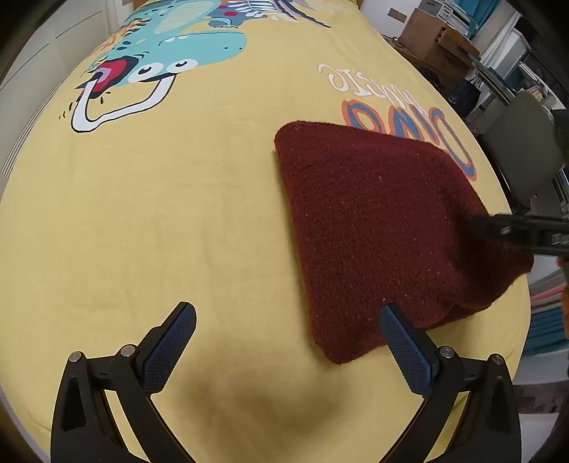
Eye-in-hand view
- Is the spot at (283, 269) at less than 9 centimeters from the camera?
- no
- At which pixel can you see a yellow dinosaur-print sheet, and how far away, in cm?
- (177, 213), 18.7 centimeters
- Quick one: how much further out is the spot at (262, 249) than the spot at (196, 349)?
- 3.8 centimeters farther.
